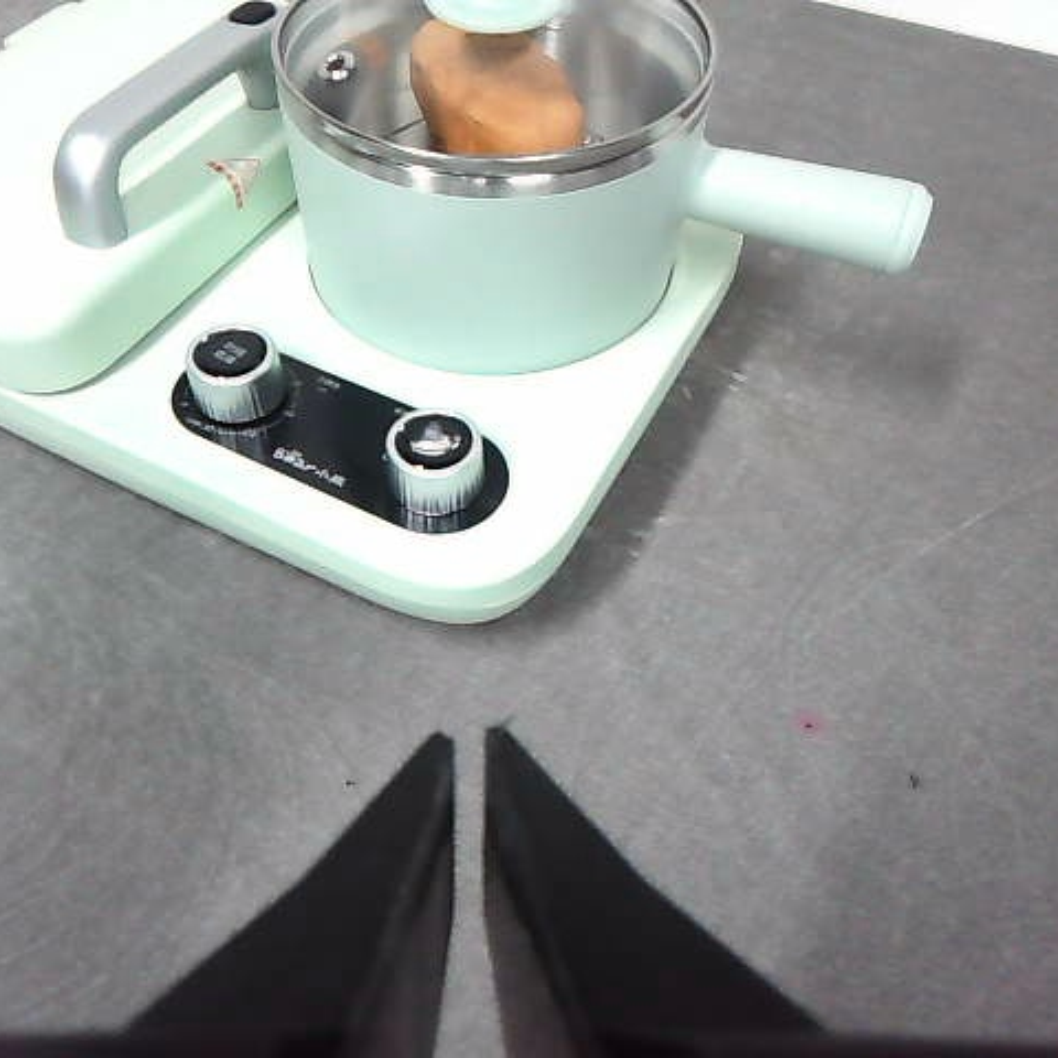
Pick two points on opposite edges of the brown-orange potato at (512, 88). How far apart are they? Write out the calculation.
Real size ≈ 6.1 cm
Edges: (413, 88), (571, 88)
Apparent size = 571 - 413 = 158 px
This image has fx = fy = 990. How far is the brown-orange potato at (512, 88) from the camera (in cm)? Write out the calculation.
Distance from the camera = focal length · real size / apparent size = 990 · 6.1 / 158 = 38.2 cm
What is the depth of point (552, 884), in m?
0.08
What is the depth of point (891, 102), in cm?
59.8
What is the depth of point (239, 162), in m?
0.41
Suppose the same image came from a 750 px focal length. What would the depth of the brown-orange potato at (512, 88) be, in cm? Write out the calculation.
Distance from the camera = focal length · real size / apparent size = 750 · 6.1 / 158 = 29.0 cm
